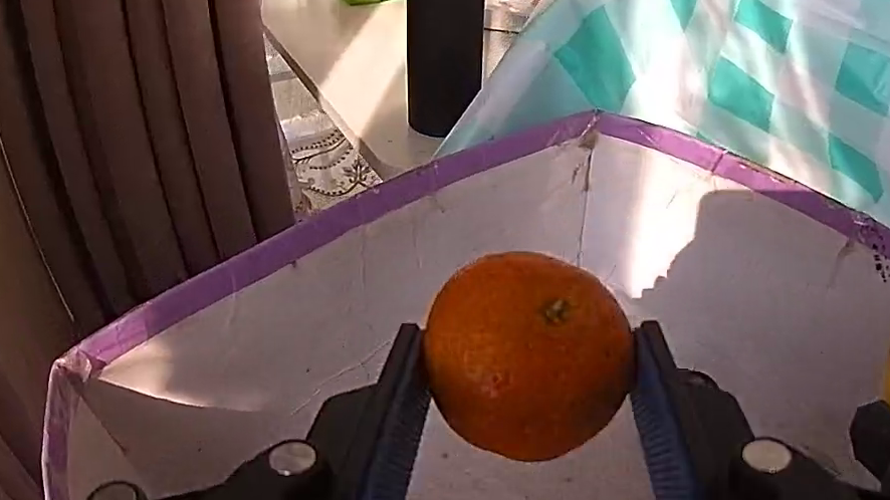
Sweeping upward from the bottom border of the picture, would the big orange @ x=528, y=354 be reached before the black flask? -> Yes
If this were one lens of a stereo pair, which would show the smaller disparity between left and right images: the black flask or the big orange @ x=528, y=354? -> The black flask
